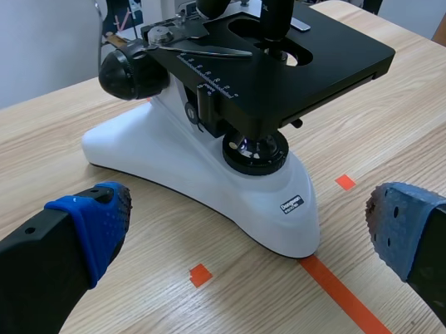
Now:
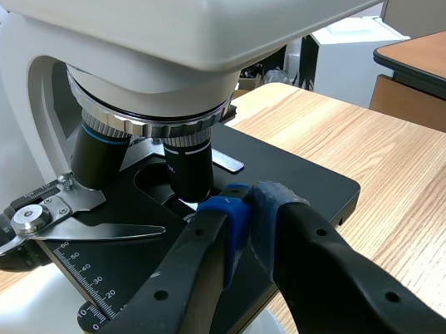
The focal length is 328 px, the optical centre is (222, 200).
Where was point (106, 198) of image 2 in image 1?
[209, 33]
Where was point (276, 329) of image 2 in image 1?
[304, 174]
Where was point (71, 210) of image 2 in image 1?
[186, 36]
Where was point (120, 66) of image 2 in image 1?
out of view
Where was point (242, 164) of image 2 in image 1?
[308, 27]
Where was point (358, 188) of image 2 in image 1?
[393, 53]
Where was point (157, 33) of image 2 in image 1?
out of view
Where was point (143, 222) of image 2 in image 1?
[235, 50]
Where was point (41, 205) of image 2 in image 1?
[167, 27]
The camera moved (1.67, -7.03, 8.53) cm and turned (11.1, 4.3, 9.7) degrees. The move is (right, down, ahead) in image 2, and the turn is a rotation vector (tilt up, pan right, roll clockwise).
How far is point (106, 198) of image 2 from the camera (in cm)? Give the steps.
Same point in image 1: (209, 33)
Lens distortion: small
Without the rotation = (209, 33) rotated by (-11.1, -4.3, -9.7) degrees = (165, 112)
Shift in y = 112 - 198 = -86 px
Pixels from centre = 112 - 200 = -88 px
Depth = (focal length * move down - pixels from centre * move ahead) / shift = (328 * (-7.03) - (-88) * 8.53) / (-86) = (-2305.84 - (-750.64)) / (-86) = -1555.2 / (-86) = 18.1 cm
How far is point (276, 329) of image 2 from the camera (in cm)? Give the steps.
Same point in image 1: (304, 174)
Lens distortion: small
Without the rotation = (304, 174) rotated by (-11.1, -4.3, -9.7) degrees = (278, 226)
Shift in y = 226 - 329 = -103 px
Pixels from centre = 226 - 200 = 26 px
Depth = (focal length * move down - pixels from centre * move ahead) / shift = (328 * (-7.03) - 26 * 8.53) / (-103) = (-2305.84 - 221.78) / (-103) = -2527.62 / (-103) = 24.5 cm
